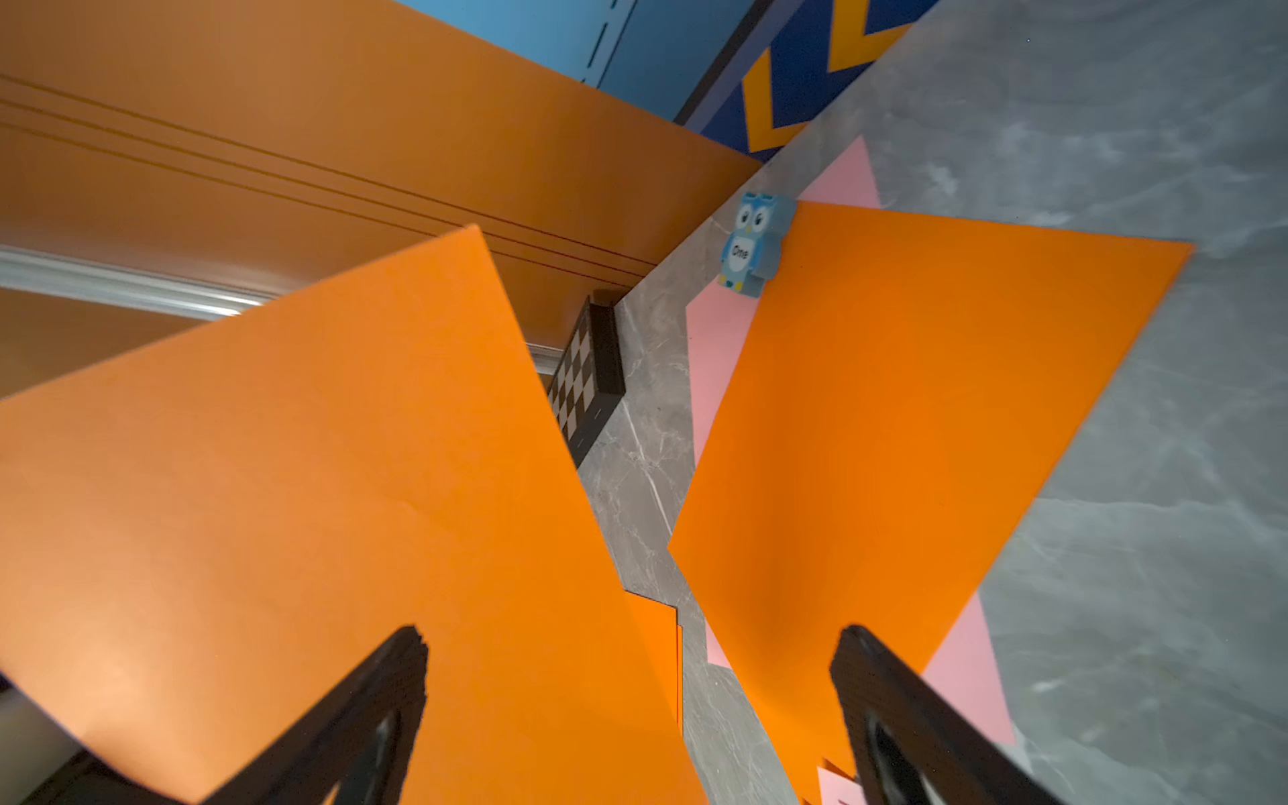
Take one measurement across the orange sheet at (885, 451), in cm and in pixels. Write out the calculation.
Real span ≈ 20.0 cm
Opposite edges: (740, 359), (1011, 531)
Span in pixels = √((1011 - 740)² + (531 - 359)²) = 321 px
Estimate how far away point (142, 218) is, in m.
0.54
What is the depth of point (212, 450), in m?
0.16
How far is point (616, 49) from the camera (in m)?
0.31
